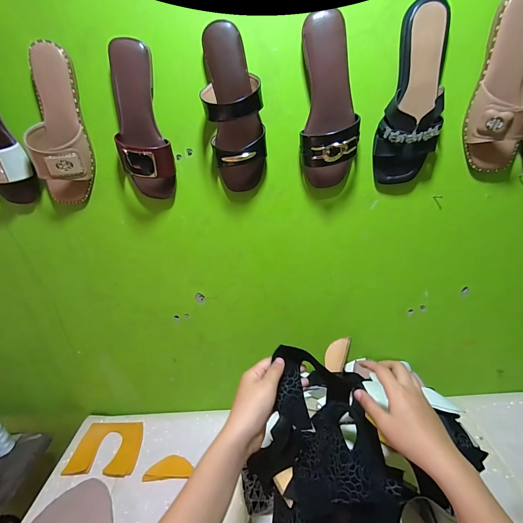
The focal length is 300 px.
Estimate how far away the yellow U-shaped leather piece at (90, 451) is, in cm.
69.9
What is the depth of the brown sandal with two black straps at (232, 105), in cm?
46.9
